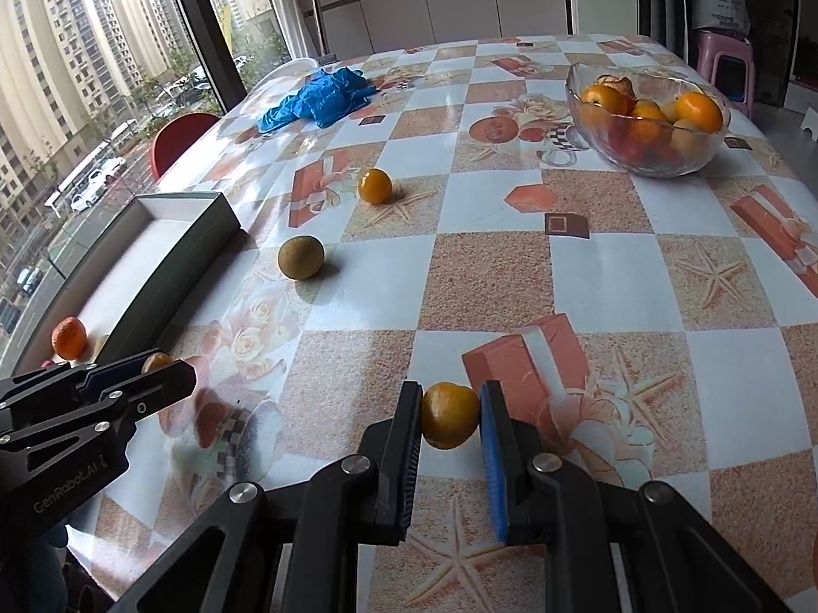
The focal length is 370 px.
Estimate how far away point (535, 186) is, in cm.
22.8
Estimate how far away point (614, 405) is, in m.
0.135
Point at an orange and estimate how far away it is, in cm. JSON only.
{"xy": [449, 406], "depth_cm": 10.9}
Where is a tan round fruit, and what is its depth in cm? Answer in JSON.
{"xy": [301, 254], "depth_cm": 19.6}
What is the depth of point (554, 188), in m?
0.224
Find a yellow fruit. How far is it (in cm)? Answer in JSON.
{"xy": [693, 107], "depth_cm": 18.8}
